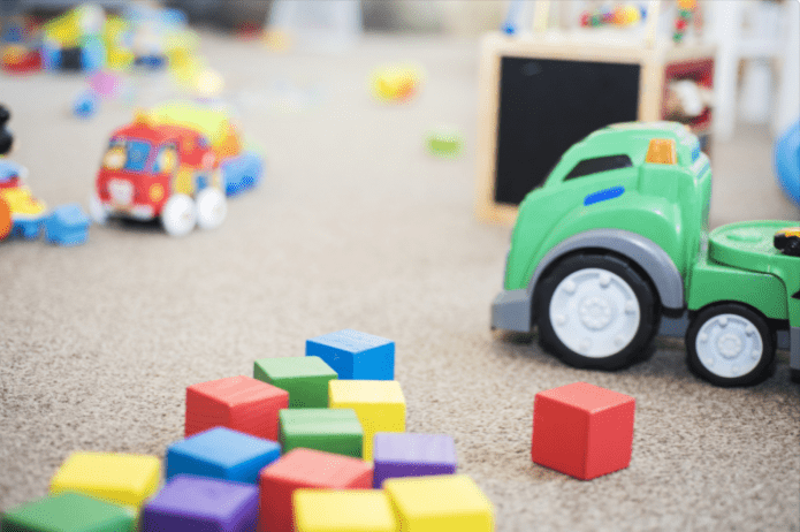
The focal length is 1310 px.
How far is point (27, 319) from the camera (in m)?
0.668
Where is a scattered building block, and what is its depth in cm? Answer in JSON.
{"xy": [221, 455], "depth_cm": 46.6}
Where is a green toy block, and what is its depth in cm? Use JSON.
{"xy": [321, 431], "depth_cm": 48.6}
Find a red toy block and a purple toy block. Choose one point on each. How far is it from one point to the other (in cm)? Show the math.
Red toy block: pixel (583, 430), depth ≈ 49.9 cm
Purple toy block: pixel (412, 455), depth ≈ 47.8 cm
Difference across the image ≈ 6.5 cm
Depth difference = 49.9 − 47.8 = 2.1 cm
Straight-line distance = √(difference across the image² + depth difference²) = √(6.5² + 2.1²) = 6.8 cm
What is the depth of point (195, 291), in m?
0.730
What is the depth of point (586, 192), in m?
0.608
